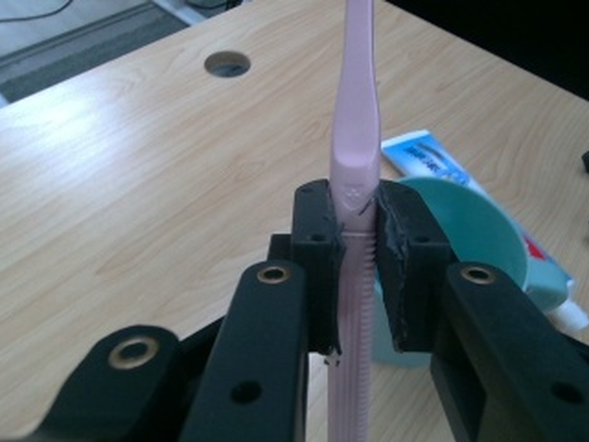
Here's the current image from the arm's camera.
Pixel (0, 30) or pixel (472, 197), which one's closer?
pixel (472, 197)
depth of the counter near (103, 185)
13.2 inches
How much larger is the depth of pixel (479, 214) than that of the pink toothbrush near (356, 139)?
5.0 inches
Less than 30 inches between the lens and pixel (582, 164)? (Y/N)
Y
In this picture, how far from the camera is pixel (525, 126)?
15.5 inches
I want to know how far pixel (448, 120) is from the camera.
15.5 inches
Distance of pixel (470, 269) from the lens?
2.9 inches
